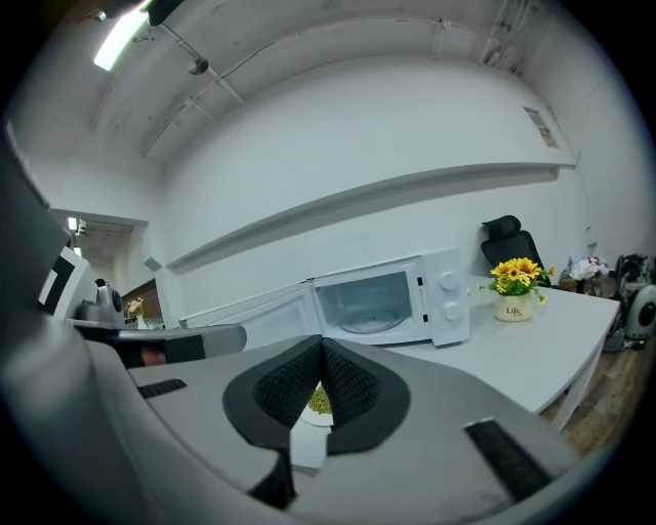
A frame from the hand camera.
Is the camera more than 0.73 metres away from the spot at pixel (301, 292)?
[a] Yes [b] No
[b] No
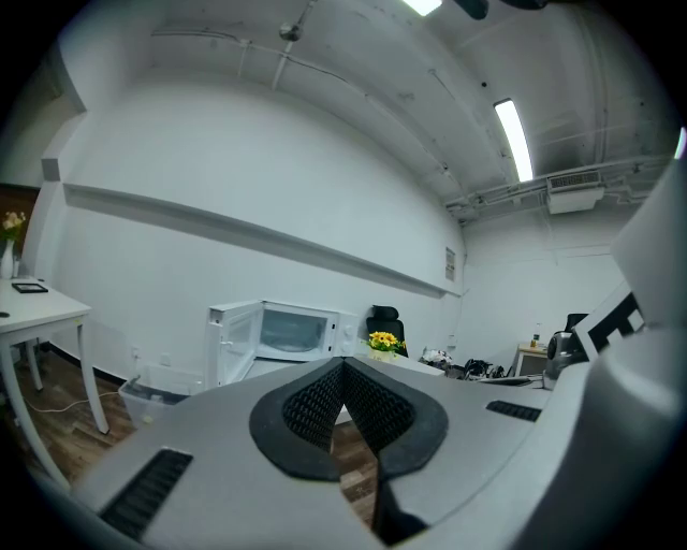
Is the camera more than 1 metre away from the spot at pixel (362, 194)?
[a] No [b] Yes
[b] Yes
